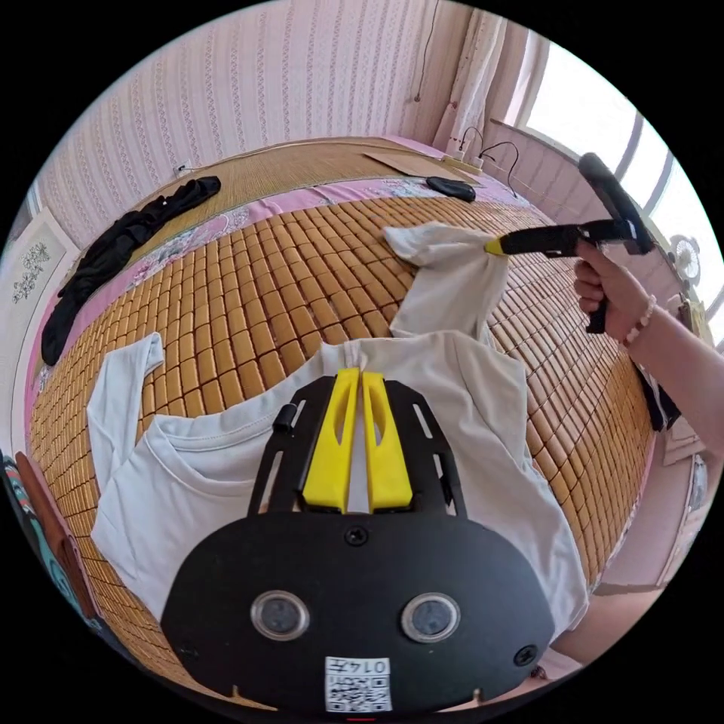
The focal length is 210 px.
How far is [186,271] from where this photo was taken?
275 mm

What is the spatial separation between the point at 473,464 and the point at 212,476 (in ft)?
0.85

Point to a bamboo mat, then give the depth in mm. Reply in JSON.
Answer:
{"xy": [250, 286], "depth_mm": 261}

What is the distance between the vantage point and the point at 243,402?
19.0 cm

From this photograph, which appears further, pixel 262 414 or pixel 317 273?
pixel 317 273

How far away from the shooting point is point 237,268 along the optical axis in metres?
0.28

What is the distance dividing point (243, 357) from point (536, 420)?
0.37 metres

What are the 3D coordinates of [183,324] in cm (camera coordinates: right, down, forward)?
(-25.4, -6.2, 23.0)

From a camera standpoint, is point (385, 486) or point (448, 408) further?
point (448, 408)

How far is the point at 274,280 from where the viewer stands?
0.27 meters

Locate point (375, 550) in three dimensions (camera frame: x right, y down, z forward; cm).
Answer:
(0.3, 4.6, 4.2)

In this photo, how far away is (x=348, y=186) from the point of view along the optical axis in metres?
0.44

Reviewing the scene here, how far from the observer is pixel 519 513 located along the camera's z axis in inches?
6.34

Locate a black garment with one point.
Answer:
(113, 256)

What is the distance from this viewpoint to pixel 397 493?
6.1 cm

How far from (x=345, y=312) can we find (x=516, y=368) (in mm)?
215

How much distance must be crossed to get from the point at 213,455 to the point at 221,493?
37 millimetres

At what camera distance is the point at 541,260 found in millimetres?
404

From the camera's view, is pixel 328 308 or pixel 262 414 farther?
pixel 328 308
